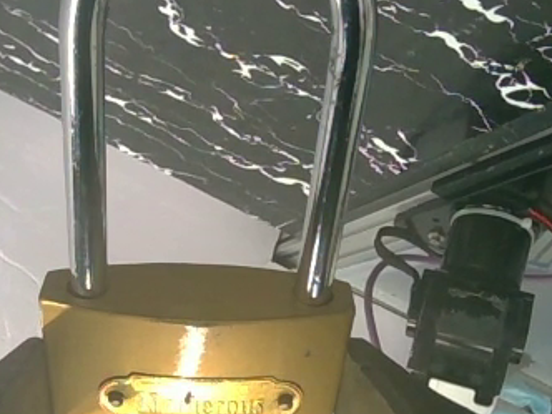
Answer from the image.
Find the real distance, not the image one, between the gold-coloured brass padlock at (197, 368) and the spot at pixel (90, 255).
about 1.1 in

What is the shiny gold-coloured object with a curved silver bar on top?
It is a padlock.

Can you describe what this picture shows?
A brass padlock with a silver shackle is seen up close, with a dark marble-patterned surface behind it and a black device with cables on the right.

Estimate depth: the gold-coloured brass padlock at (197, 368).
about 5.1 in

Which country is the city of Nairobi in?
Nairobi is in Kenya.

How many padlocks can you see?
Just one.

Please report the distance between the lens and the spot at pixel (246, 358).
about 5.1 in

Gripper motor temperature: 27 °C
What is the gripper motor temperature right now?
The gripper motor temperature is 27 °C.

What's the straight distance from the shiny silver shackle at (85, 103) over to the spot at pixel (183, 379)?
about 2.1 in

